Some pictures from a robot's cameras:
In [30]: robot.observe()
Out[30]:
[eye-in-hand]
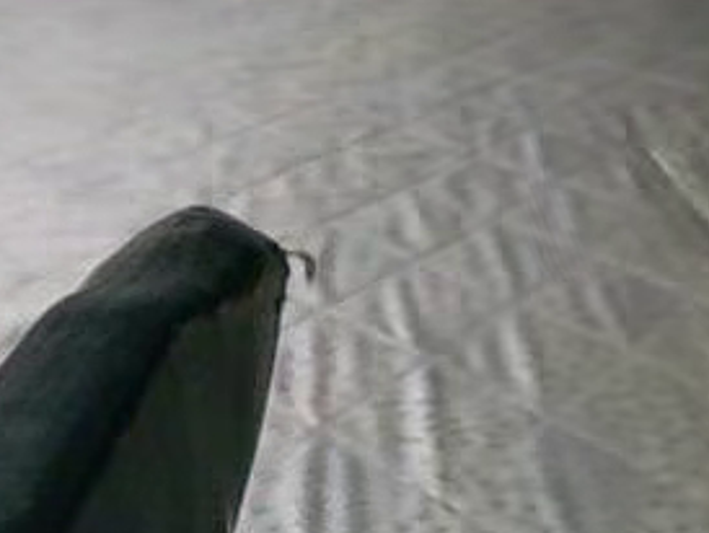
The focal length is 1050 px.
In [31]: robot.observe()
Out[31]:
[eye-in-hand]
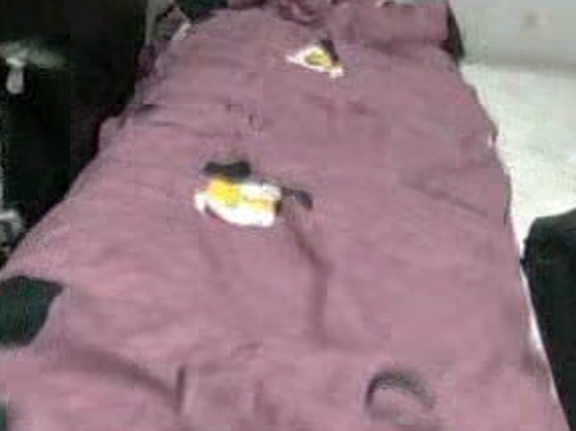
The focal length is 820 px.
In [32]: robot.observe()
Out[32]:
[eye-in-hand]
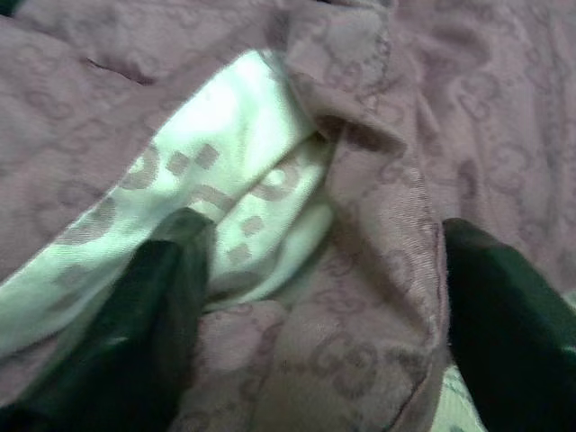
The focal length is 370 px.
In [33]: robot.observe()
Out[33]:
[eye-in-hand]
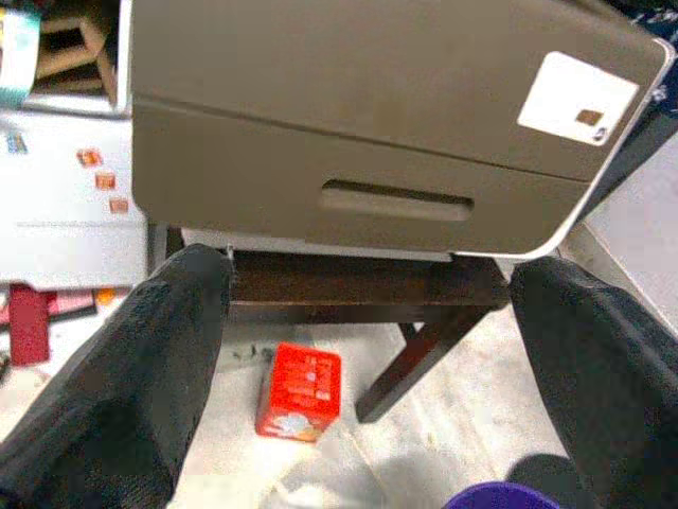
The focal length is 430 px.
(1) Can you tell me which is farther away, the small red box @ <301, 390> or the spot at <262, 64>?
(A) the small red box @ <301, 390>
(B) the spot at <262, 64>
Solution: A
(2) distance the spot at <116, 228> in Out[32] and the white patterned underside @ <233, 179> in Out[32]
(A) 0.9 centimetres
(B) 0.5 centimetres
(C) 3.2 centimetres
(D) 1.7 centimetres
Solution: C
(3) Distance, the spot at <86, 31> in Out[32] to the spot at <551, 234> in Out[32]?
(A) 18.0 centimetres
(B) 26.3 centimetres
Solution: A
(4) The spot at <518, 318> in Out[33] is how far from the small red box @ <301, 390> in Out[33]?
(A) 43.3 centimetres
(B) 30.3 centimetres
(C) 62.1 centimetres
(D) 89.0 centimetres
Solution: C
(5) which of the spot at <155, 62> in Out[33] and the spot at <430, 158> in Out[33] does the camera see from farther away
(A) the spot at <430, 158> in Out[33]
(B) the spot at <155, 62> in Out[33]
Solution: A
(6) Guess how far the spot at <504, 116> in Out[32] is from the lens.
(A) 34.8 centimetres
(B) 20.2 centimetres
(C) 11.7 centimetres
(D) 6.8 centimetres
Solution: C
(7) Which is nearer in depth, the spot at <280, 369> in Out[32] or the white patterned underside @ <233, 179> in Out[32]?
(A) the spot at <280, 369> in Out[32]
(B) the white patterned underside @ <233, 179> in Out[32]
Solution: A
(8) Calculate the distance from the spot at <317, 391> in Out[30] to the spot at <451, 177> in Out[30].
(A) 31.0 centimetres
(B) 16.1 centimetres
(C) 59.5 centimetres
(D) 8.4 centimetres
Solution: A
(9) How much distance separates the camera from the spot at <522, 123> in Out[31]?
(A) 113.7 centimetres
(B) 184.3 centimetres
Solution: A
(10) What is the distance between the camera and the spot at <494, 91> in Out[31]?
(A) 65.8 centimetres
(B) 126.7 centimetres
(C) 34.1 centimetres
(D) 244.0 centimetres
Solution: B
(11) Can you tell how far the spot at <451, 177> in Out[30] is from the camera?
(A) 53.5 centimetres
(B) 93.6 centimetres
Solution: B
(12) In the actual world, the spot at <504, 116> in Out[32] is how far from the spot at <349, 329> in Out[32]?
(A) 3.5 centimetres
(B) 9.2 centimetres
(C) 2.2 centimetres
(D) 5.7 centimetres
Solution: B
